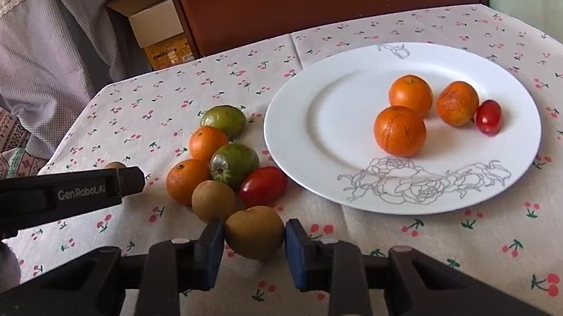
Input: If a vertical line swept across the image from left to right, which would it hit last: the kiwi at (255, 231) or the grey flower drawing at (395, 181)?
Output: The grey flower drawing
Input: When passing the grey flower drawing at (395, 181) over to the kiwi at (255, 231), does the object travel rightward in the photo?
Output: No
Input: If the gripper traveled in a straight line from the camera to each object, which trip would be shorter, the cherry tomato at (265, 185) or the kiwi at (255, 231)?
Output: The kiwi
